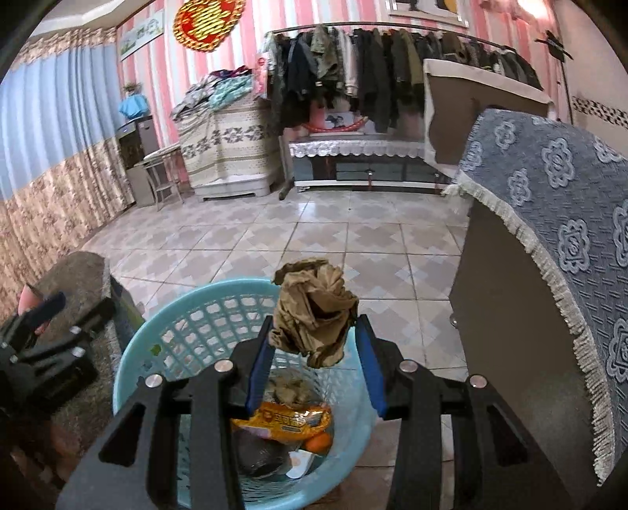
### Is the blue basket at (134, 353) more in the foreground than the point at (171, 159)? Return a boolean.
True

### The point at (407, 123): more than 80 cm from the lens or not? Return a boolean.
True

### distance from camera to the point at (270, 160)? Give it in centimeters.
Around 182.8 cm.

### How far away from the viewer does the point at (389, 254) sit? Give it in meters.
Roughly 1.122 m from the viewpoint.

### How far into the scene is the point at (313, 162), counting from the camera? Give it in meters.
Maybe 1.746 m.

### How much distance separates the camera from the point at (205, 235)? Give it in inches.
Estimated at 57.3 in.

